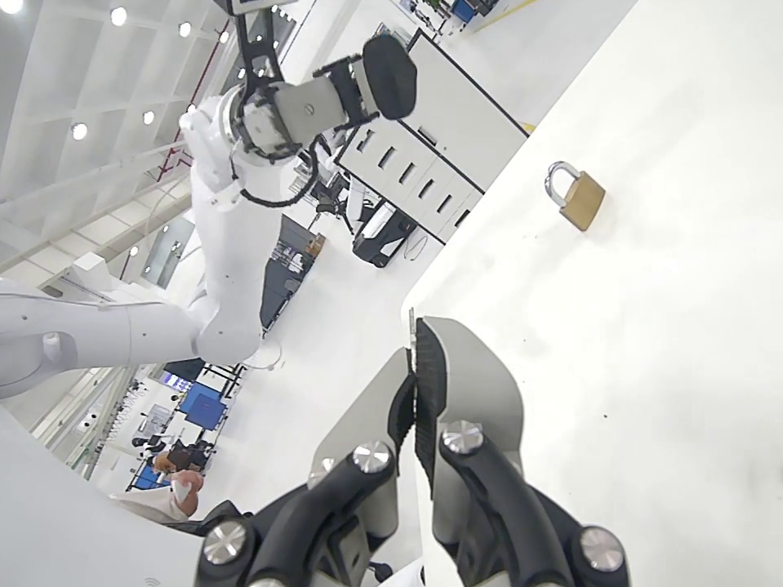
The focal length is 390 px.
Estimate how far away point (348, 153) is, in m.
2.012
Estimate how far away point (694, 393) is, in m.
0.209
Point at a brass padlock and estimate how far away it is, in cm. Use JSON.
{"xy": [585, 194], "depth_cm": 36.0}
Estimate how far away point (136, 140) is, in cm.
492.9
